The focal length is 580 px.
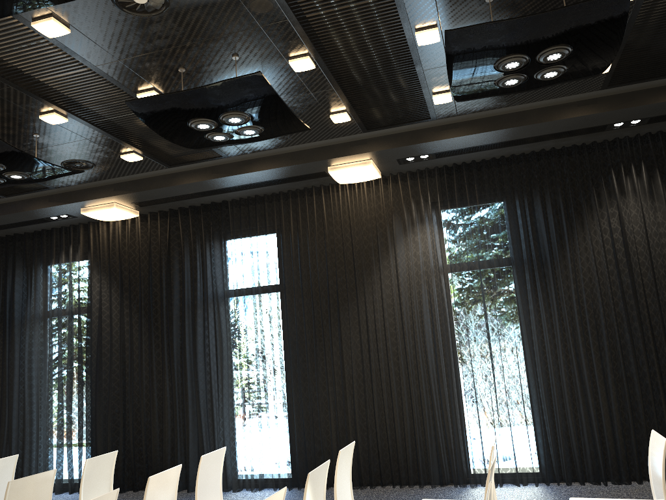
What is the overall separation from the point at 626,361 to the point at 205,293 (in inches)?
186

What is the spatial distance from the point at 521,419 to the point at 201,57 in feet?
15.3

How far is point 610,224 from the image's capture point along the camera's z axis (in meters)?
5.92

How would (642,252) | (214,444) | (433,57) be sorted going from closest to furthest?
1. (433,57)
2. (642,252)
3. (214,444)

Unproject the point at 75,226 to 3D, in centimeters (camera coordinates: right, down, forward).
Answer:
(-351, -32, 784)

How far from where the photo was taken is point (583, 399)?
5.74 m

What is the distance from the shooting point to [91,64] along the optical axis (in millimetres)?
4165

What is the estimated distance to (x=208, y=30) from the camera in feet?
12.7

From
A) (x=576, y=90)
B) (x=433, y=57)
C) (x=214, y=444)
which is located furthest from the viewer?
(x=214, y=444)

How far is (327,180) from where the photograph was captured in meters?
6.87

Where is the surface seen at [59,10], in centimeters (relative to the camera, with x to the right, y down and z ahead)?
(-167, -146, 352)

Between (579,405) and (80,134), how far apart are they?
553 centimetres

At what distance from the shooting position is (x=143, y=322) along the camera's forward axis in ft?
23.8

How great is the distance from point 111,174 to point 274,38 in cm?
334

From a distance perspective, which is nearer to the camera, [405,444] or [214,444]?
[405,444]

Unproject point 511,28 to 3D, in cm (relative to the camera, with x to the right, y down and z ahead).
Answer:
(107, -133, 347)

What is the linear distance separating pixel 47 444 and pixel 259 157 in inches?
181

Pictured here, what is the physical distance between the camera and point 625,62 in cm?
486

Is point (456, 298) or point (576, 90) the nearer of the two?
point (576, 90)

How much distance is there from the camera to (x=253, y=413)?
6.71 m

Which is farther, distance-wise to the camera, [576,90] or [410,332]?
[410,332]

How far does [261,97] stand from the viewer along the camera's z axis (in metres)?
4.07

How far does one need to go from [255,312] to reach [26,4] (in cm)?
448
